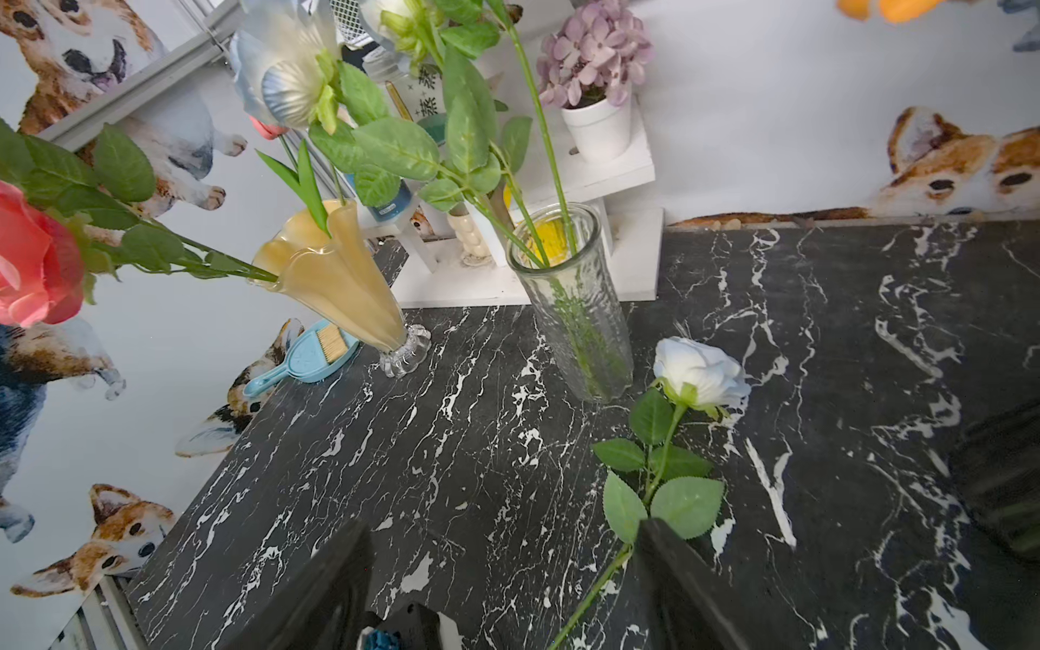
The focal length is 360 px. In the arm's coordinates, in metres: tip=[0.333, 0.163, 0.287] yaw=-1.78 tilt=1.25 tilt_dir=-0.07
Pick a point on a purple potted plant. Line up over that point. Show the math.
Purple potted plant: at (597, 56)
Where the gripper would land: (643, 642)
Gap right in the image: about 0.079 m (as if seen from straight overhead; perspective puts the point's pixel left of the landing spot)
Gap up in the image: about 0.334 m
Image right, in the arm's axes = (cos(yaw), sin(yaw)) = (cos(-1.78), sin(-1.78)) = (-0.208, -0.978)
Image up, in the arm's axes = (-sin(yaw), cos(yaw)) = (0.978, -0.208)
Move = gap right * image right + gap up * image up = 0.079 * (-0.208, -0.978) + 0.334 * (0.978, -0.208) = (0.310, -0.147) m
Goal = tip + move = (0.333, 0.163) + (0.310, -0.147) = (0.643, 0.016) m
Distance to move = sqrt(0.310^2 + (-0.147)^2) = 0.343 m
Lined up before moving (within 0.02 m)? 0.343 >= 0.02, so no
